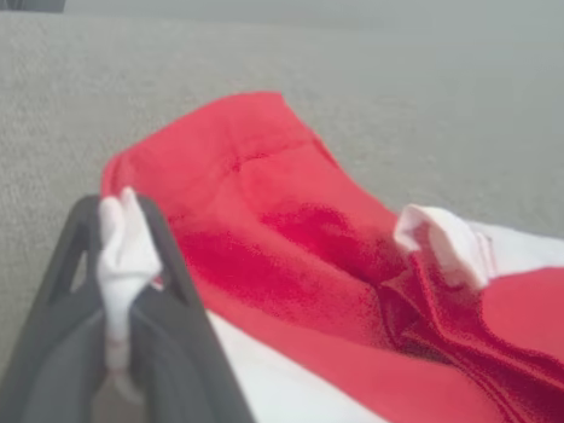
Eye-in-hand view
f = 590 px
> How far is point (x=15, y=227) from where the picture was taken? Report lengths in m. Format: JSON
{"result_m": 0.182}
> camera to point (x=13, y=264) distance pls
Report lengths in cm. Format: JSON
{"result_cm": 17.4}
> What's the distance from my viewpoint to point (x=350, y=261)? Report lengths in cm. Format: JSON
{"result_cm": 19.4}
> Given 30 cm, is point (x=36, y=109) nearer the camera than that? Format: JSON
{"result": true}
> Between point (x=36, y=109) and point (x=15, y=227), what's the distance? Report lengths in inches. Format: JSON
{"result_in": 2.5}
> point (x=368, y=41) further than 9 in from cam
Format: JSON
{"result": true}
